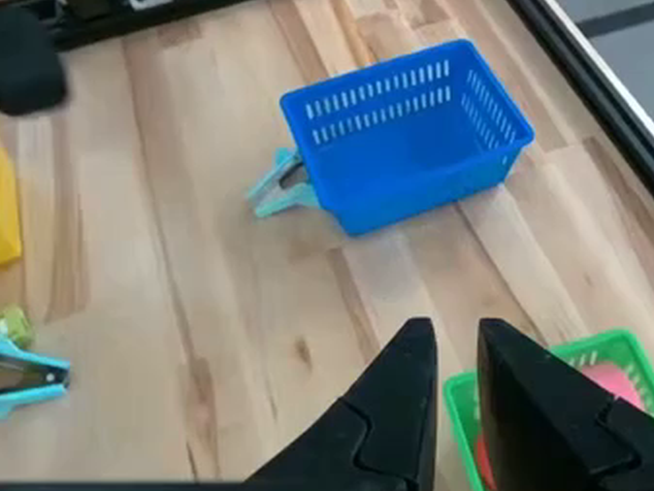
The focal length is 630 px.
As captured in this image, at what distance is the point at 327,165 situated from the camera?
500mm

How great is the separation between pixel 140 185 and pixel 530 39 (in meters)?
0.357

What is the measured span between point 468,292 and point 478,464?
129 mm

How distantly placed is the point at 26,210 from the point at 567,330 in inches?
16.32

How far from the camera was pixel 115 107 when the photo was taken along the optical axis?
0.568 metres

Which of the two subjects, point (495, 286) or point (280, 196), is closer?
point (495, 286)

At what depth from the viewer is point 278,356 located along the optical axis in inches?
16.72

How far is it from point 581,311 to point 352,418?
1.243ft

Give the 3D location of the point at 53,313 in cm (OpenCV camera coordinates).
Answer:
(-18.8, 4.7, 46.6)

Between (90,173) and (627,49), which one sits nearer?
(90,173)

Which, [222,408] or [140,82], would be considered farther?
[140,82]

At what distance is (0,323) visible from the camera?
0.449m

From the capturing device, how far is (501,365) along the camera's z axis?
3.43 inches

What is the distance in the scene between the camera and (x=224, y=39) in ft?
1.969

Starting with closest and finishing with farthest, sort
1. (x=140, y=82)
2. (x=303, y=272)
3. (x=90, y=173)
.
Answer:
(x=303, y=272) → (x=90, y=173) → (x=140, y=82)

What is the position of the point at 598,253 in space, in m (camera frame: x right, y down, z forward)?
(0.193, 0.006, 0.429)

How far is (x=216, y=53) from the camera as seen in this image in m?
0.590

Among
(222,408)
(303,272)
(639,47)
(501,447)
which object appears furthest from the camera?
(639,47)

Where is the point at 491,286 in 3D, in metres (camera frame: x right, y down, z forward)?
(0.115, 0.028, 0.428)

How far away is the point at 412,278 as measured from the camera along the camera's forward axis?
44.0cm

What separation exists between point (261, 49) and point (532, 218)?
11.61 inches

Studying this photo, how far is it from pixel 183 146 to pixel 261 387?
222mm

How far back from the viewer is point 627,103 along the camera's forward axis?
1.577 ft
